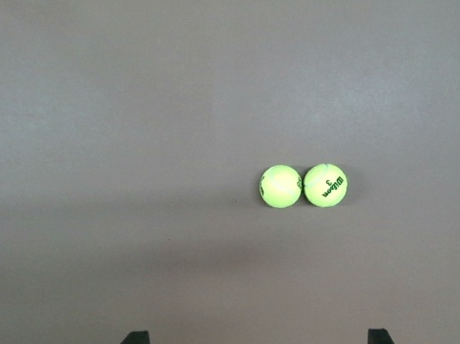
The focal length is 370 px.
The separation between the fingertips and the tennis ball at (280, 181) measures 40.9cm.
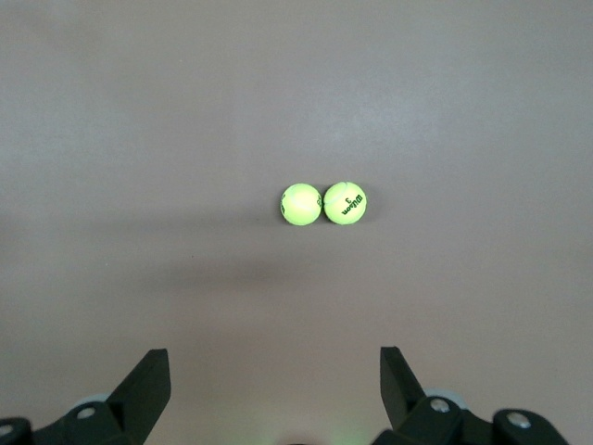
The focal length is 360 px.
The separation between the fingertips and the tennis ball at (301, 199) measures 40.6cm.
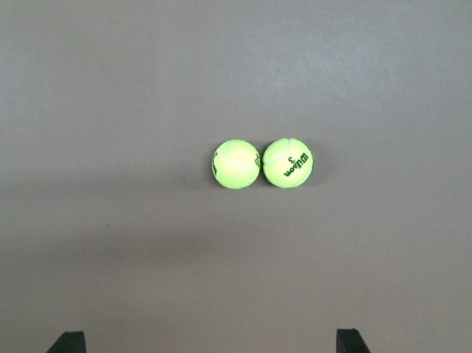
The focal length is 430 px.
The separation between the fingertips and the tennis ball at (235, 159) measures 40.9cm.
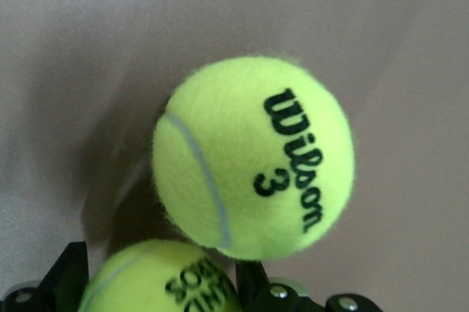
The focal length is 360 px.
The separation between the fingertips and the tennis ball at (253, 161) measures 9.0cm.
